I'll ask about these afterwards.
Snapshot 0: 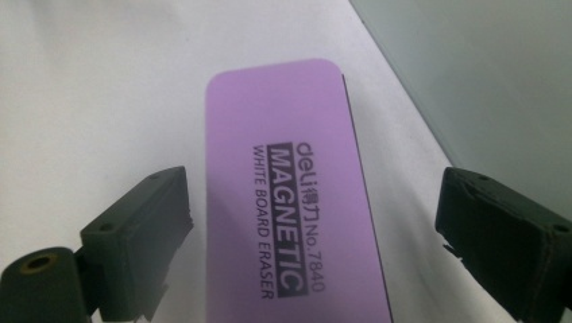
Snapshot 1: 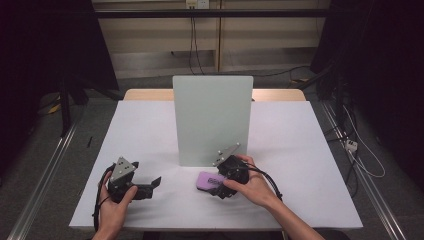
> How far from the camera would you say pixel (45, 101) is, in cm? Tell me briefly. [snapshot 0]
The distance from the camera to pixel (45, 101) is 14.9 centimeters.
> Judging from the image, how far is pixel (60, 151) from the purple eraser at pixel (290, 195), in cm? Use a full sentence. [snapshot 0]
The Euclidean distance from pixel (60, 151) to the purple eraser at pixel (290, 195) measures 11.9 centimeters.
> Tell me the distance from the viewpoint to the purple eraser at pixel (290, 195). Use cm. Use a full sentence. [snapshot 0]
Seen from the camera, the purple eraser at pixel (290, 195) lies at a depth of 9.0 centimeters.
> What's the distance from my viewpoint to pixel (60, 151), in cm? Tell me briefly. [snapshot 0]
Pixel (60, 151) lies at roughly 13.8 centimeters from the camera.
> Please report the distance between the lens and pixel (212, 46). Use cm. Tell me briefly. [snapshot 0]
The depth of pixel (212, 46) is 15.0 centimeters.
